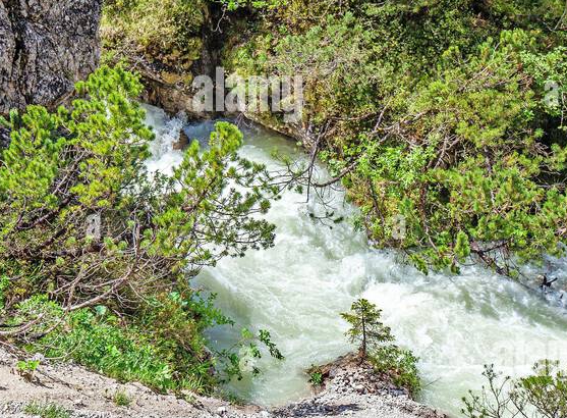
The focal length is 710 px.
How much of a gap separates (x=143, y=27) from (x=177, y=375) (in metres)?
7.04

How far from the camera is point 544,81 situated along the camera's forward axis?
40.0 feet

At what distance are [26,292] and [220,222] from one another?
240cm

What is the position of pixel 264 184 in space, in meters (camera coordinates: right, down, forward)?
(-0.24, -0.30, 8.22)

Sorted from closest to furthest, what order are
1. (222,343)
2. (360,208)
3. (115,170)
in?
1. (115,170)
2. (222,343)
3. (360,208)

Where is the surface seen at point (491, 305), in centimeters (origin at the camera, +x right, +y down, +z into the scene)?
(318, 145, 1129)

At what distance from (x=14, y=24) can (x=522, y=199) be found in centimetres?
808

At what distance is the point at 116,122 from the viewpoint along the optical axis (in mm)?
7582

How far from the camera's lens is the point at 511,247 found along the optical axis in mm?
11263

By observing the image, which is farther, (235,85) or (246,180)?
(235,85)

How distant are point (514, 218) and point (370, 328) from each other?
2807mm

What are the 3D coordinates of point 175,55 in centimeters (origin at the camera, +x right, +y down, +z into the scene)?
(-205, -291, 1311)

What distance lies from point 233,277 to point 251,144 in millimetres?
3276

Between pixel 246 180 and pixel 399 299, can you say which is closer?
pixel 246 180

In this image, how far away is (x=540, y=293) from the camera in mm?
11669

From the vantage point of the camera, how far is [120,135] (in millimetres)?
7636

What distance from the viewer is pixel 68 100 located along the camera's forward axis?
1081 cm

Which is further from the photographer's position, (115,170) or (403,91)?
(403,91)

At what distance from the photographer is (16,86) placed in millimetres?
10400

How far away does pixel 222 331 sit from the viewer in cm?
1029

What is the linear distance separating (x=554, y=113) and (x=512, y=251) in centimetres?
284

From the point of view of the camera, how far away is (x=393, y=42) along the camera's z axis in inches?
503

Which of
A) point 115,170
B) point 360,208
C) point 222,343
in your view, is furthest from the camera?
point 360,208
